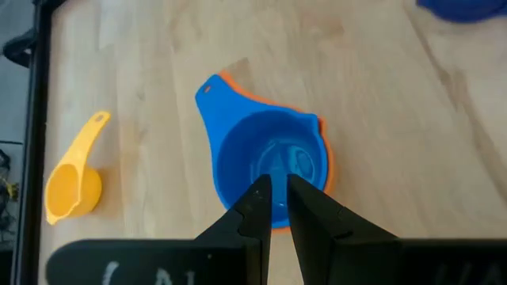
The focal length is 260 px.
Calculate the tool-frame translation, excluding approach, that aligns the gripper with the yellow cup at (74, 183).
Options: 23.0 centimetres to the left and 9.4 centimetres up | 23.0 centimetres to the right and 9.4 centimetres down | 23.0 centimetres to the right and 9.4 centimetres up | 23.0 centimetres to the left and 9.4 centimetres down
23.0 centimetres to the left and 9.4 centimetres down
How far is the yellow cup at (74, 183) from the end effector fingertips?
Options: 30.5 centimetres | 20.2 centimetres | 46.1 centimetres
30.5 centimetres
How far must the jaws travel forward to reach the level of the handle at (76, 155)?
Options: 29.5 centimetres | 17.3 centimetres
17.3 centimetres
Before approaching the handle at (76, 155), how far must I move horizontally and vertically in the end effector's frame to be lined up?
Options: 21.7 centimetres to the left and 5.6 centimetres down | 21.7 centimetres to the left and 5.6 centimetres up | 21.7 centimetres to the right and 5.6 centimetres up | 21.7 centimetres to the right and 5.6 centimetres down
21.7 centimetres to the left and 5.6 centimetres down
